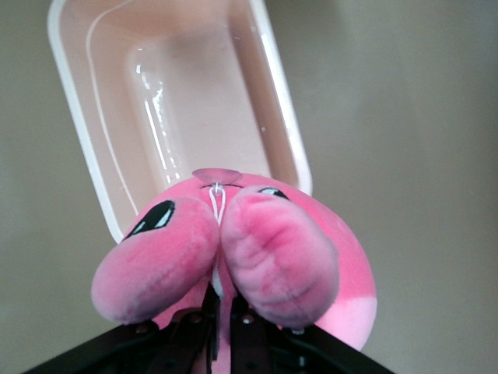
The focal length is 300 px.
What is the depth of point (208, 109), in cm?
46.7
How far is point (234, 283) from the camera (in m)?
0.13
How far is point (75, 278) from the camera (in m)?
0.51
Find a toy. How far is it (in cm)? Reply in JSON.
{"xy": [246, 234], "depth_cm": 11.7}
